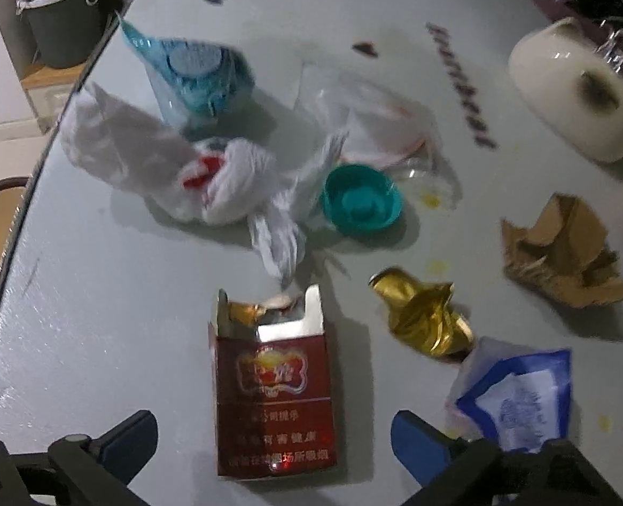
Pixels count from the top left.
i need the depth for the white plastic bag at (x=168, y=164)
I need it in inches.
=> Roughly 7.6 in.
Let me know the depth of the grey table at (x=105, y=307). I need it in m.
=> Its depth is about 0.194 m.
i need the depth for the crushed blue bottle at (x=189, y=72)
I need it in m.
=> Around 0.212 m.
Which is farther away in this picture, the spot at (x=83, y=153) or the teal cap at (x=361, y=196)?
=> It's the teal cap at (x=361, y=196).
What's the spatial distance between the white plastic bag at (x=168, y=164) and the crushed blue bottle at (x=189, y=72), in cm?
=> ~6.6 cm
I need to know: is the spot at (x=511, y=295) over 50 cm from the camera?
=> no
